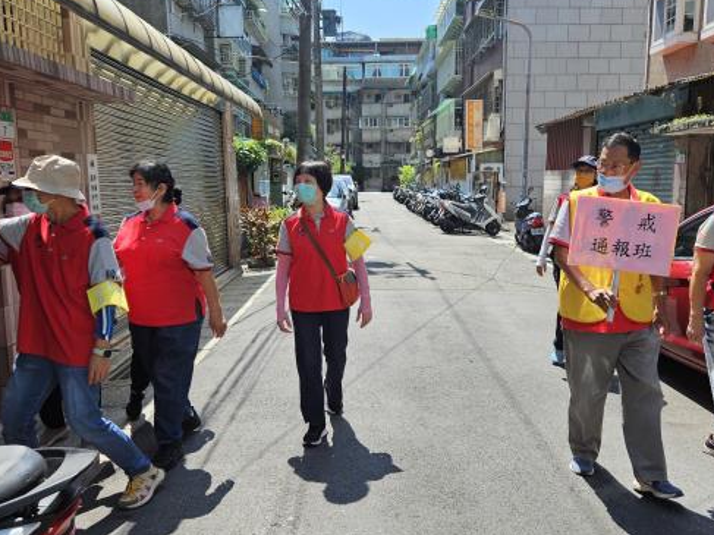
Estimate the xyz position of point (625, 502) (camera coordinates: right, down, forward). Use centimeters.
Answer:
(139, 122, 339)

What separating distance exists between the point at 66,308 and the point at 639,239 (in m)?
2.75

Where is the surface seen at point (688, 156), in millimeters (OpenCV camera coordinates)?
(5924, -1993, 11663)

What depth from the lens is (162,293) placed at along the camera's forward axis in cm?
379

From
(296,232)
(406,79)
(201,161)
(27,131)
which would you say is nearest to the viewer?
(296,232)

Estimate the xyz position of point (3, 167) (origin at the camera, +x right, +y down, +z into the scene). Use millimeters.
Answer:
(-2413, -682, 4752)

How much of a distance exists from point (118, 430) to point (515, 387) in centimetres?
314

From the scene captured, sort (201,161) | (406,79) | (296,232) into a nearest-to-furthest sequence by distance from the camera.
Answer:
1. (296,232)
2. (201,161)
3. (406,79)

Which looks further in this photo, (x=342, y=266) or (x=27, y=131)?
(x=27, y=131)

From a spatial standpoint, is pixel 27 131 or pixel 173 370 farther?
pixel 27 131

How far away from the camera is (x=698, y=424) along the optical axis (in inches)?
177

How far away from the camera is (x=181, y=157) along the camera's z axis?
9819 millimetres

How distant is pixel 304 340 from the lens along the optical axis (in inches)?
166

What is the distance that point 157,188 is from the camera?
12.3 ft

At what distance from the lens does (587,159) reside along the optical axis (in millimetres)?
5909

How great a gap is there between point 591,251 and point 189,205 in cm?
774

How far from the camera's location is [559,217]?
11.8 feet

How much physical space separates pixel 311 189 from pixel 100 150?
12.0ft

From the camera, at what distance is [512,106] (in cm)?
2790

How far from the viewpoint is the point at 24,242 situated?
10.7 feet

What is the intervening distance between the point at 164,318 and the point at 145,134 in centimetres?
513

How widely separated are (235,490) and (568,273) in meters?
2.14

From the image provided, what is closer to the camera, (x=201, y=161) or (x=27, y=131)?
(x=27, y=131)
